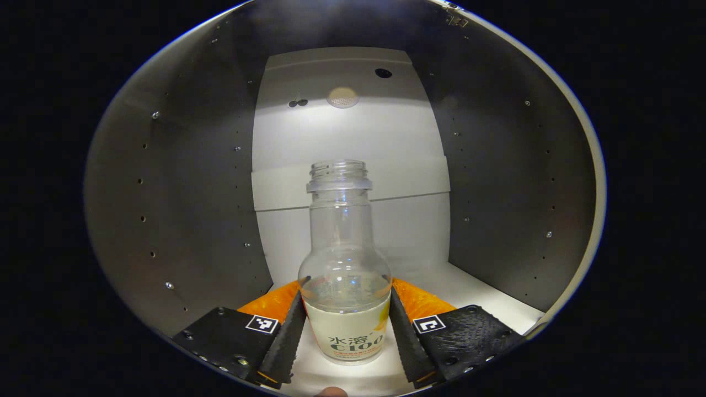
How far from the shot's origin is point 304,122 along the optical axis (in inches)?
10.22

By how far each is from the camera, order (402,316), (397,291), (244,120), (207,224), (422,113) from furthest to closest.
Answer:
(422,113), (244,120), (207,224), (397,291), (402,316)

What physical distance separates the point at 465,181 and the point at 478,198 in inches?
1.54

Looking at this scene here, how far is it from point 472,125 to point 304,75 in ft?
1.059

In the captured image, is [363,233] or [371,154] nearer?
[363,233]

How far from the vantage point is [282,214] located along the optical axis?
255 millimetres

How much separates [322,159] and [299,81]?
0.660 feet

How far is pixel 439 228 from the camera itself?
274 millimetres

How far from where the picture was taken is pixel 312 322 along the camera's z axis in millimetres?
94

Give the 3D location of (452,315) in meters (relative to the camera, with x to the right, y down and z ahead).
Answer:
(0.053, 0.070, 0.063)

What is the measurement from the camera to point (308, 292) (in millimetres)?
93

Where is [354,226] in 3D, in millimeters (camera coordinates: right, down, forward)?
(2, 17, 99)

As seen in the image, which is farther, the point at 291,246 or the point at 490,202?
the point at 291,246

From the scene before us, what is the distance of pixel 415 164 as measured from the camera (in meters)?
0.265

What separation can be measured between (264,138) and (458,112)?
320 millimetres

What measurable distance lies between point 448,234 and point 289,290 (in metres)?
0.276

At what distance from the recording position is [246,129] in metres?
0.228

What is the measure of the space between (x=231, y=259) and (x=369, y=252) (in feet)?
0.582

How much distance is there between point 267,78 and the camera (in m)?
0.253

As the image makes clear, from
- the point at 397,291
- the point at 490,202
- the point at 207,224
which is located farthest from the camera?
the point at 490,202

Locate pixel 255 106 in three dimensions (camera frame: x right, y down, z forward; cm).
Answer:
(-18.2, -20.1, 25.1)

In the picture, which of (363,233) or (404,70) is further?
(404,70)

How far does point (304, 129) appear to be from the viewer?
0.259 m
